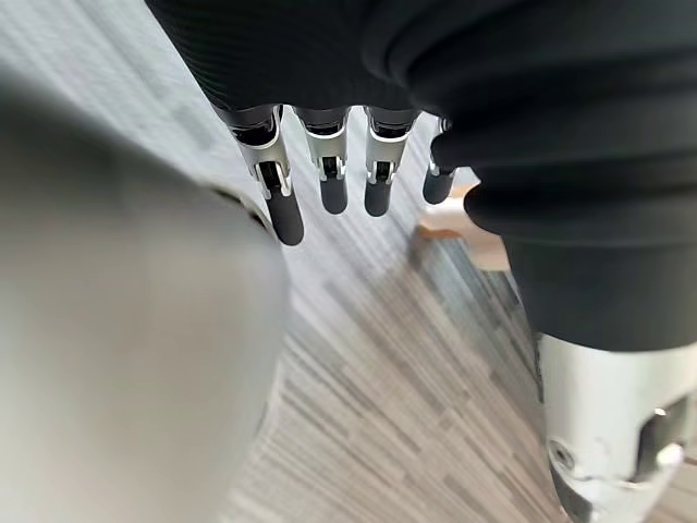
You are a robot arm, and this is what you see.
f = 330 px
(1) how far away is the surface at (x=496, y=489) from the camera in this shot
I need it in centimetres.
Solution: 95.4
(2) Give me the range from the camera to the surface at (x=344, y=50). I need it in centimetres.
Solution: 6.5
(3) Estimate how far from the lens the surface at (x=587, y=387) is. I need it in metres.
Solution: 0.075
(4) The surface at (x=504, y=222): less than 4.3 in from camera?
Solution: Yes.
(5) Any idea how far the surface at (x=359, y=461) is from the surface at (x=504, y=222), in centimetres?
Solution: 77.7
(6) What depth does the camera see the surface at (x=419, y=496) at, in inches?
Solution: 31.8
